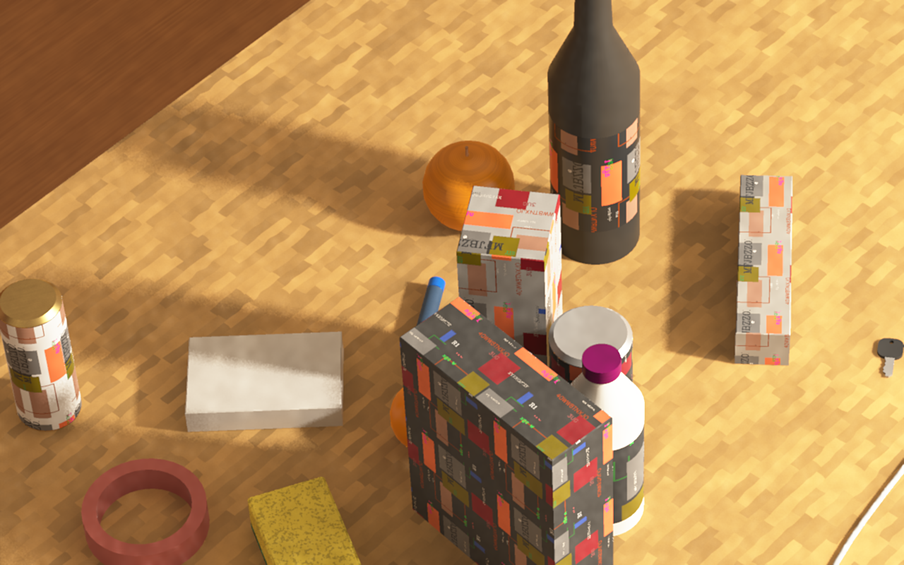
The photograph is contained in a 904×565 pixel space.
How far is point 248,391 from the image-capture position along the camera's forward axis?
263.2cm

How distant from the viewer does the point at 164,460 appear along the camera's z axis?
2.585 meters

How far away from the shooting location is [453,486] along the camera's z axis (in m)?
2.489

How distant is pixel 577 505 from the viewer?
7.856ft

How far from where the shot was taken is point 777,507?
2558mm

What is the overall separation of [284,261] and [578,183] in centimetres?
26.9

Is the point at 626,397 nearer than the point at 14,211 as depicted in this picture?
Yes

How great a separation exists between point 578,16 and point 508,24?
0.384 metres

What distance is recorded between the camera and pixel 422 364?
2415 millimetres

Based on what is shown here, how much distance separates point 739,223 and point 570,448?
443 mm

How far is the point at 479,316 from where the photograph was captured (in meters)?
2.432

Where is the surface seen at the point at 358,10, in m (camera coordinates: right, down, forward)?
(-0.086, -0.250, 2.978)

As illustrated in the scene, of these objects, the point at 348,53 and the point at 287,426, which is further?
the point at 348,53

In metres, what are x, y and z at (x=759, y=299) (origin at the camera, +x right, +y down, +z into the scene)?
(0.253, 0.014, 2.659)

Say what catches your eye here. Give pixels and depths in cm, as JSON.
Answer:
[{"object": "can", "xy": [39, 354], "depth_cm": 257.0}]

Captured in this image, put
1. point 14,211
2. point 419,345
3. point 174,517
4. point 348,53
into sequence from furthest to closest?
point 14,211 > point 348,53 > point 174,517 > point 419,345

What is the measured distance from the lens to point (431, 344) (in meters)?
2.415

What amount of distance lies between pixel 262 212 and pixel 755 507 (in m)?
0.531
